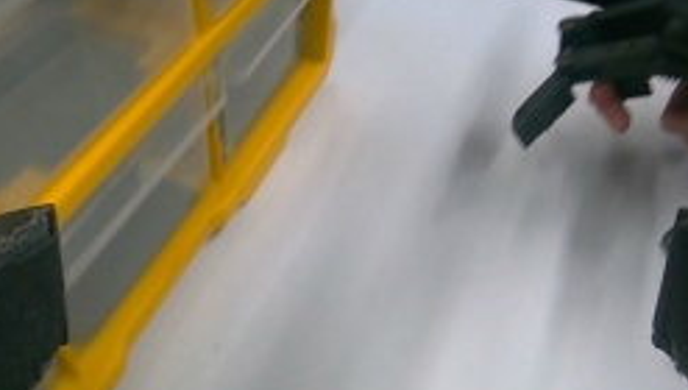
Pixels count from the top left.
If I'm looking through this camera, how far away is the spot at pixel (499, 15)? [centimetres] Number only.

49.2

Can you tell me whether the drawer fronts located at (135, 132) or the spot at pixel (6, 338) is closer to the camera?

spot at pixel (6, 338)

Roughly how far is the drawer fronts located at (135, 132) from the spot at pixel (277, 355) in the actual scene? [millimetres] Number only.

133

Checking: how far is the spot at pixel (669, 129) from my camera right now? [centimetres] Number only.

35.5

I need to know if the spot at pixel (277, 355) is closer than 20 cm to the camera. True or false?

false

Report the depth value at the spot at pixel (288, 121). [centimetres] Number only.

37.0

